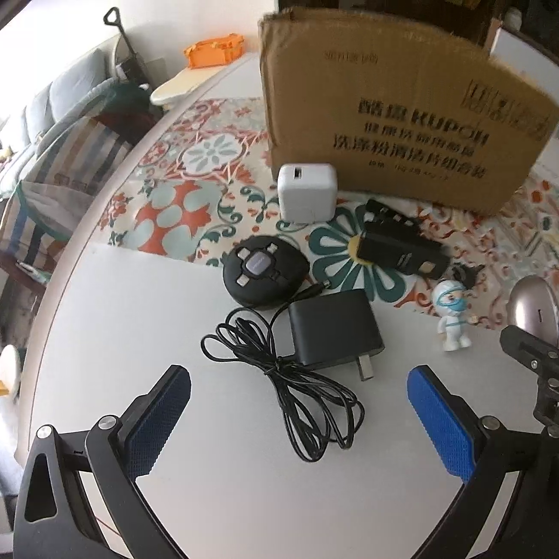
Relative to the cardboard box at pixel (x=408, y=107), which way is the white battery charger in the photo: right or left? left
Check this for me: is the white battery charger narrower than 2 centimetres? nope
